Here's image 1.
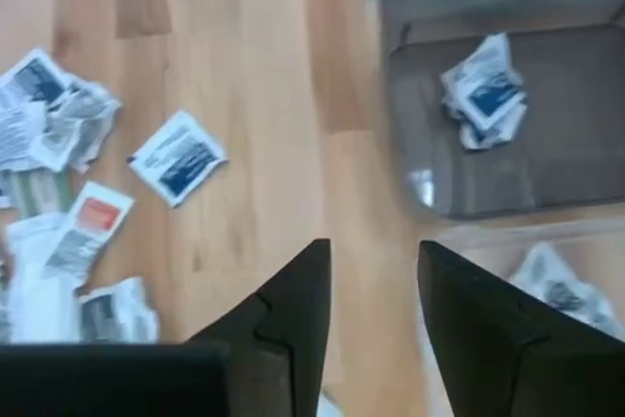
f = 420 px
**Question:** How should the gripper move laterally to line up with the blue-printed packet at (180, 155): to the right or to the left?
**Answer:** left

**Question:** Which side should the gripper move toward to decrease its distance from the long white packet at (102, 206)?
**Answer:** left

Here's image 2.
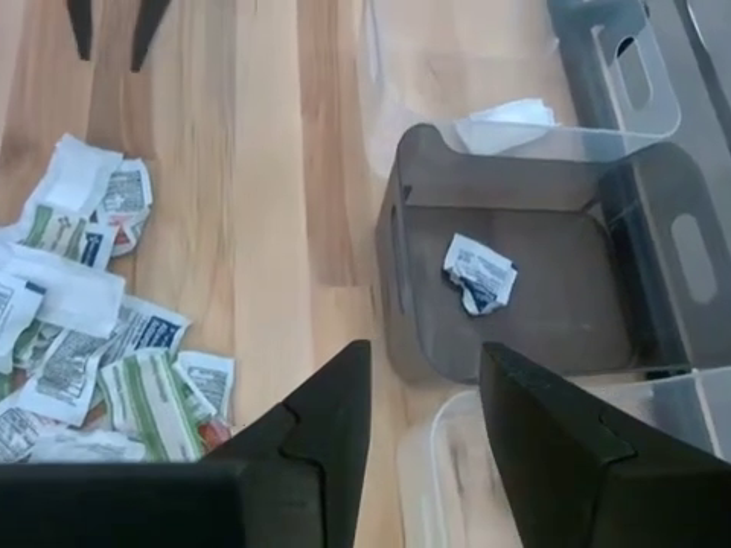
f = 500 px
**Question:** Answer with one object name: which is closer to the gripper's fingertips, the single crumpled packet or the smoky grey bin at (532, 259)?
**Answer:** the single crumpled packet

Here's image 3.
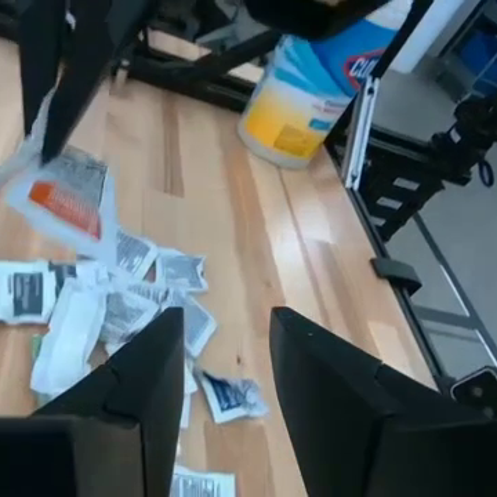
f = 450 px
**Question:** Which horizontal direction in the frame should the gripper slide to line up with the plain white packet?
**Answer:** left

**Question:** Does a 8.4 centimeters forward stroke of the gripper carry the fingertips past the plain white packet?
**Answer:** no

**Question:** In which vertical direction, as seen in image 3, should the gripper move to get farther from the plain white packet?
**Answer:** up

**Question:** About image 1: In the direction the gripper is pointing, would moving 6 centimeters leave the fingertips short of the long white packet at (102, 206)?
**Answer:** yes

